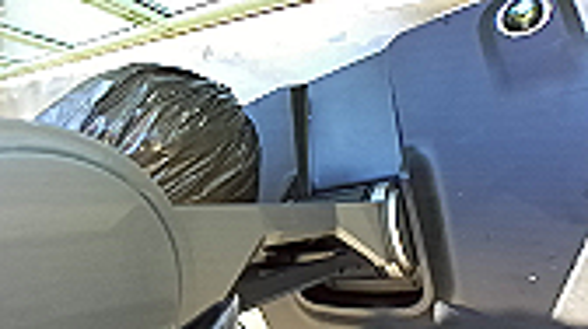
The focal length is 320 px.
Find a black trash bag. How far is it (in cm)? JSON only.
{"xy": [152, 110], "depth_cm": 33.1}
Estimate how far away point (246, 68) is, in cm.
101.7
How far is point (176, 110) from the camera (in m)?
0.338
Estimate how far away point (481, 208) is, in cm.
38.9
